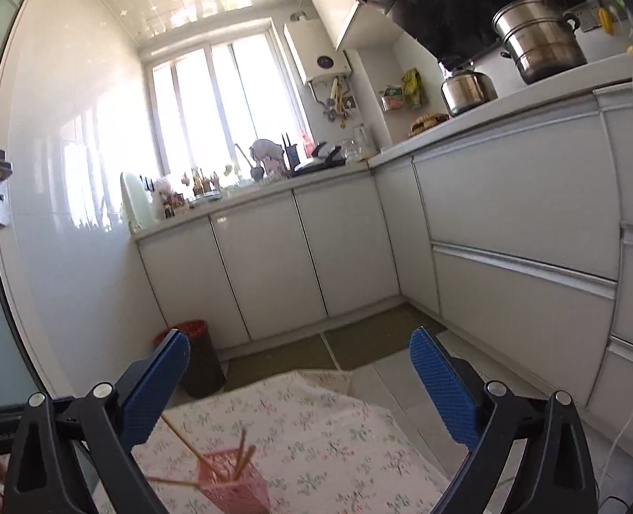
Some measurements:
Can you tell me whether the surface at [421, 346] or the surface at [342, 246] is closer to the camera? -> surface at [421, 346]
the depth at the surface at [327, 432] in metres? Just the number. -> 0.433
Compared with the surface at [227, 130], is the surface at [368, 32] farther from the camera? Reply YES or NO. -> NO
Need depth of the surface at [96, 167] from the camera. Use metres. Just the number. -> 0.847
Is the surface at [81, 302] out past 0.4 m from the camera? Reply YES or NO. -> YES
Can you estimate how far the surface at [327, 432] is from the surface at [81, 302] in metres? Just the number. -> 0.808
